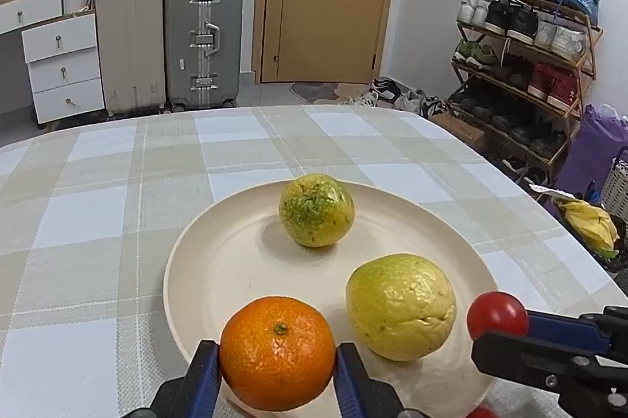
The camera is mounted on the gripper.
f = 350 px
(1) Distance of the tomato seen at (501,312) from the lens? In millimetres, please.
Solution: 147mm.
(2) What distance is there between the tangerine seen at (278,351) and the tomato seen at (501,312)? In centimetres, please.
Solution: 11.7cm.
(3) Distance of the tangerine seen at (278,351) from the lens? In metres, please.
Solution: 0.109m.
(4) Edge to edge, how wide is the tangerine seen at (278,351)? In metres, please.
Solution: 0.039m.
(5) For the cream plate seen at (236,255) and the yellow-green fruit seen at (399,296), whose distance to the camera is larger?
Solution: The cream plate.
